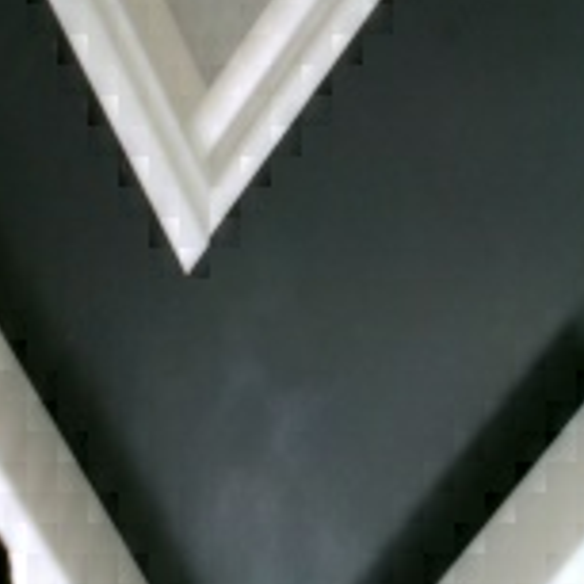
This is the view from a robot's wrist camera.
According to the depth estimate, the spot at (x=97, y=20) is 122 mm from the camera.
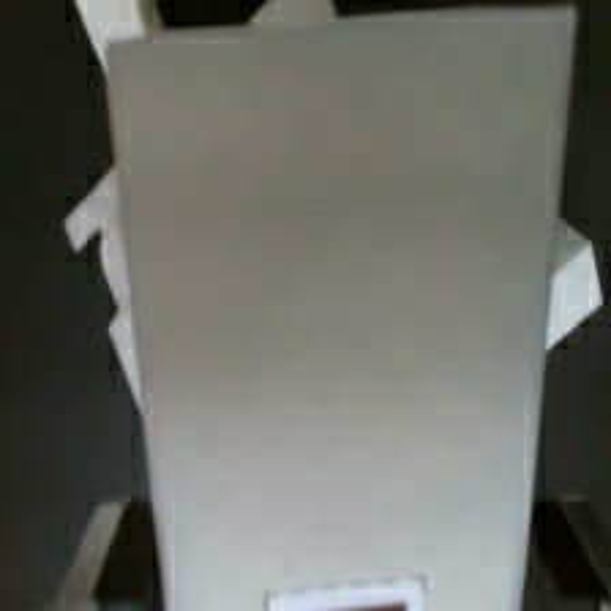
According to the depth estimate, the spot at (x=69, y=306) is 223 mm from the camera.
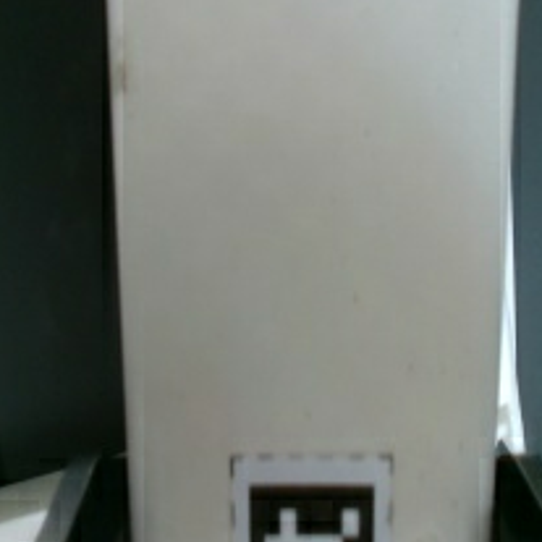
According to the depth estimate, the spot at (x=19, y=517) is 273 mm from the camera.
